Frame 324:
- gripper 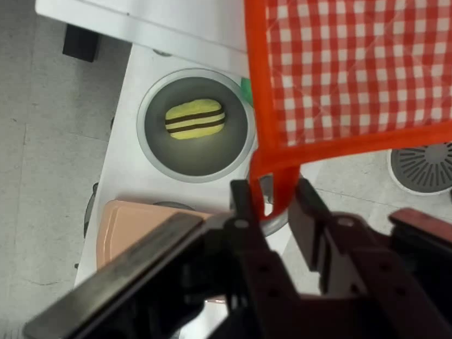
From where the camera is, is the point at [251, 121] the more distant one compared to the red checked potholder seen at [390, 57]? yep
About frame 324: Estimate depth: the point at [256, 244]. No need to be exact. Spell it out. twelve centimetres
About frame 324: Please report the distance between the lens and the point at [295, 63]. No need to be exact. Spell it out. fifteen centimetres
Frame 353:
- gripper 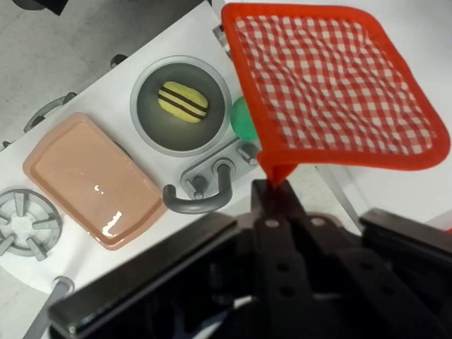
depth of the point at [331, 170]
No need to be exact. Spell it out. twenty-eight centimetres
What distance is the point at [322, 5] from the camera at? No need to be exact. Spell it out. twenty-two centimetres
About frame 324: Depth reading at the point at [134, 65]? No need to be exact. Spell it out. fifty-two centimetres
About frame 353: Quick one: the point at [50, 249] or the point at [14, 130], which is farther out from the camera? the point at [14, 130]
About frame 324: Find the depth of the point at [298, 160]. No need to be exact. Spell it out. sixteen centimetres
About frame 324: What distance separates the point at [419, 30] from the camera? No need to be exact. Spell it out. fifteen centimetres
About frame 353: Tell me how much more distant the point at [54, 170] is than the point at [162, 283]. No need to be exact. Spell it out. fifty-four centimetres
